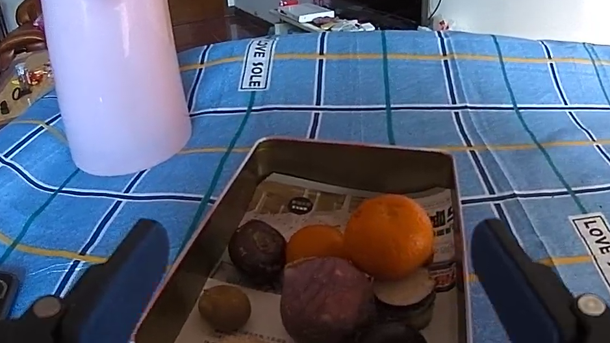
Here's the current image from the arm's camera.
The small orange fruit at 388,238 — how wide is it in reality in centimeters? About 4.7cm.
